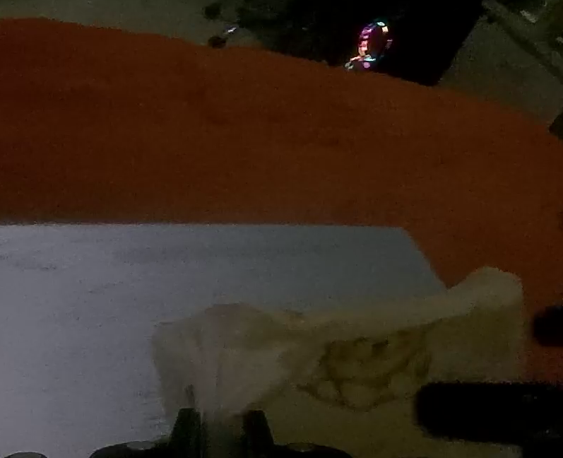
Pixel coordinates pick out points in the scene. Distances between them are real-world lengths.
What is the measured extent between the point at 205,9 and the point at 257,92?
1769 mm

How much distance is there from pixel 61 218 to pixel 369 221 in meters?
0.265

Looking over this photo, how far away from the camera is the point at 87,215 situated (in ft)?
1.130

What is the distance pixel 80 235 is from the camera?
11.06 inches

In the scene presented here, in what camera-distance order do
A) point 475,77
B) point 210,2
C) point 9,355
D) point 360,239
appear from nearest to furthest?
point 9,355 → point 360,239 → point 475,77 → point 210,2

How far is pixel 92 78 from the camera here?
477 mm

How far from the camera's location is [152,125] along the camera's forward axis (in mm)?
452

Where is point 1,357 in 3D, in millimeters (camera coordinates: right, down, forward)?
(-125, 55, 209)

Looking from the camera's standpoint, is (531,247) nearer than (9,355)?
No

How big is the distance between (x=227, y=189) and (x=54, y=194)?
5.41 inches

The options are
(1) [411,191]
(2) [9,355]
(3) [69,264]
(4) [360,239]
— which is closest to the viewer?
(2) [9,355]

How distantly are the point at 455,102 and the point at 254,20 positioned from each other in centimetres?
137.5

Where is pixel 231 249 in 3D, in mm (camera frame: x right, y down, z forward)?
(-30, 12, 323)

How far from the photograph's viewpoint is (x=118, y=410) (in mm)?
215

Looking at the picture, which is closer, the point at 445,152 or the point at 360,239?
the point at 360,239

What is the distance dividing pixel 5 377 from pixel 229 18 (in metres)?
2.054

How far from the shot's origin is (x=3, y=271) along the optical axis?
24.2cm

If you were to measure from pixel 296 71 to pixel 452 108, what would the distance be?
29.8cm

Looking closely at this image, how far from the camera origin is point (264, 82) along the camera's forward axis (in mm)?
605

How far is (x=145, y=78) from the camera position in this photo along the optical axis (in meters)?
0.511

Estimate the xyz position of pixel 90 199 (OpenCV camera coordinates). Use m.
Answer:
(-0.133, -0.023, 0.356)

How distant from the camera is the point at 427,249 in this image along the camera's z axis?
481 mm

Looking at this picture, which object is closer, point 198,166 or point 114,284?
point 114,284
